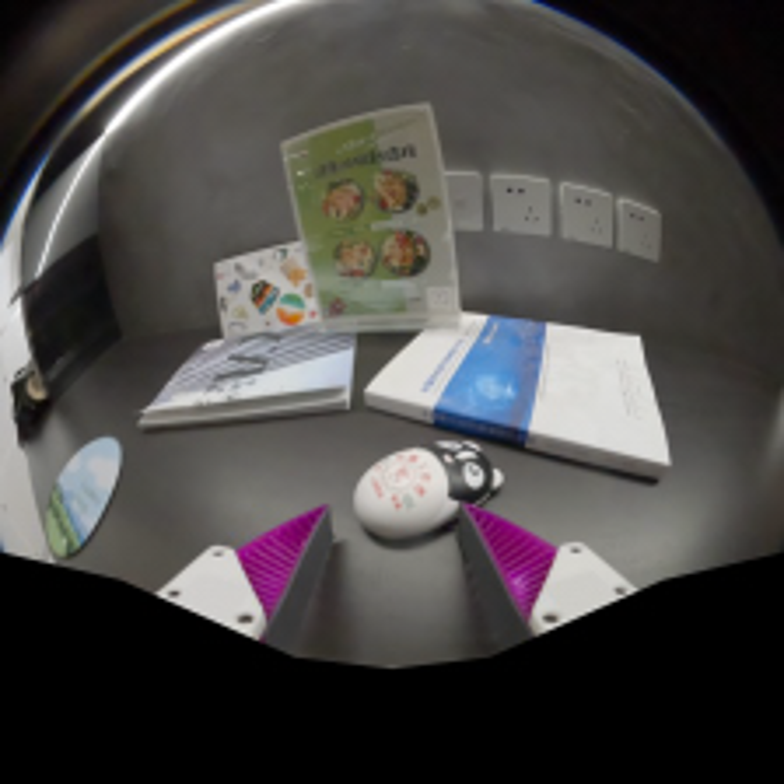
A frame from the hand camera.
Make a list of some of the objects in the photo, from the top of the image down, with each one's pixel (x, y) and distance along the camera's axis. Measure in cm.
- white wall socket: [463, 187], 35.3 cm
- white wall socket: [519, 204], 34.7 cm
- white wall socket: [586, 215], 32.0 cm
- green menu sign: [376, 232], 35.9 cm
- white patterned card: [271, 288], 48.2 cm
- white paperback book: [299, 369], 36.7 cm
- white paperback book: [589, 397], 25.2 cm
- white panda figurine: [411, 491], 16.7 cm

